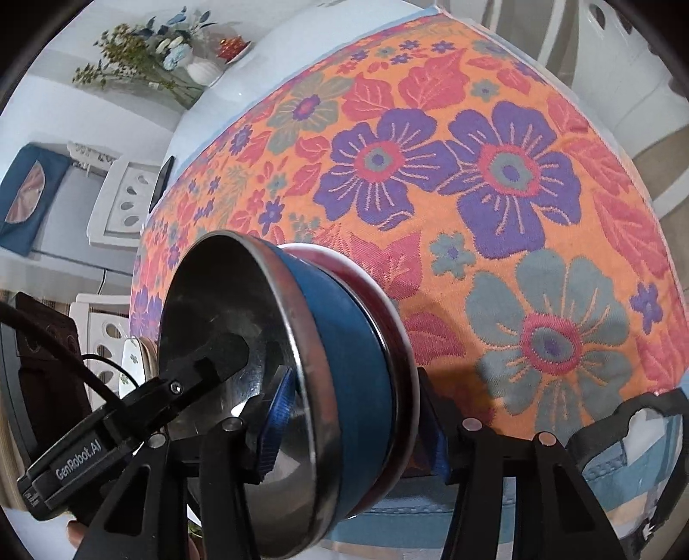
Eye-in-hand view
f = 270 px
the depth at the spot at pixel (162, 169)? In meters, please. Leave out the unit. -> 0.53
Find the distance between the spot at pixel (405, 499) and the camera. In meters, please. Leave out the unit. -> 0.13
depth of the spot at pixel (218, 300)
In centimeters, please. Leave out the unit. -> 12
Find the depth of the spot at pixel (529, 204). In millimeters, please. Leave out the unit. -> 119
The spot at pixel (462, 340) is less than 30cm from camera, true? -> yes
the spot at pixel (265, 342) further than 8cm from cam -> yes
